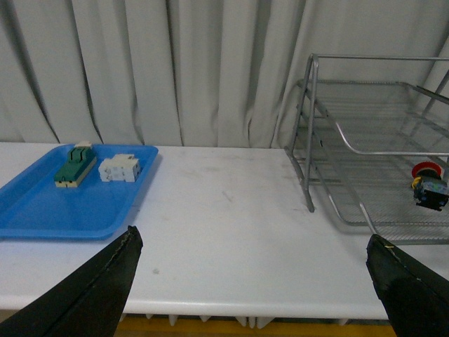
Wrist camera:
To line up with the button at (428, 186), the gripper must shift right.
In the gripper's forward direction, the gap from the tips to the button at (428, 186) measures 253 millimeters.
